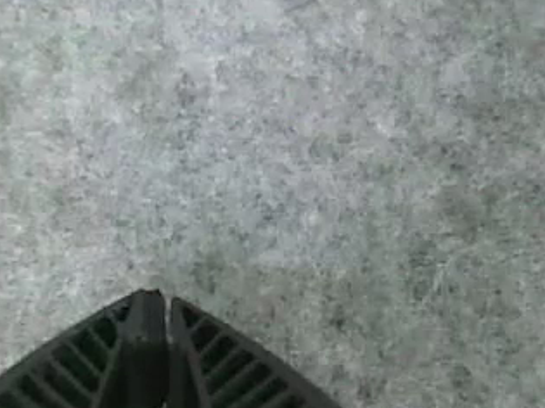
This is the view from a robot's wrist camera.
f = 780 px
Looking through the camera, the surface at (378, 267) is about 14.5 centimetres away.
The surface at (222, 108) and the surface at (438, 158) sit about 4.2 centimetres from each other.
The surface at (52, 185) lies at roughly 14.0 centimetres from the camera.
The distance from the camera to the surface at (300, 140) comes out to 14.6 centimetres.
